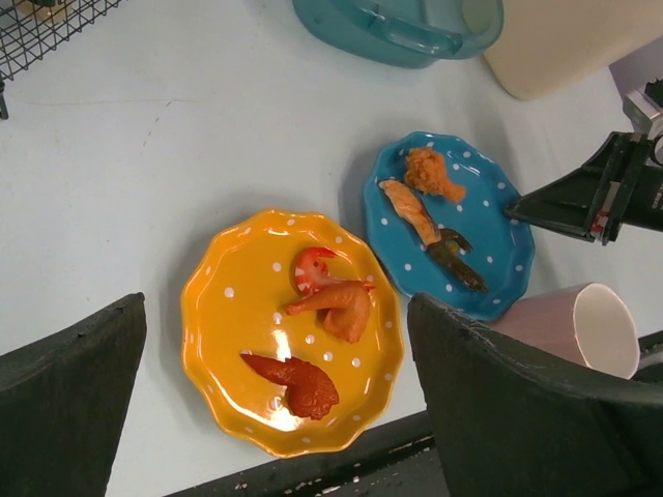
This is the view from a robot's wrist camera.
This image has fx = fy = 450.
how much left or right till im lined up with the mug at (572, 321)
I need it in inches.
Estimate: 9.5 in to the right.
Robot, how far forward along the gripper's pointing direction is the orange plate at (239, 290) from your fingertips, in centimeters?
12.6 cm forward.
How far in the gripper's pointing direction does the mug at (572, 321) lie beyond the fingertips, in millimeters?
106 mm or so.
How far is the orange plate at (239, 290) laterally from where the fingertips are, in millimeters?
My estimate is 31 mm to the left.
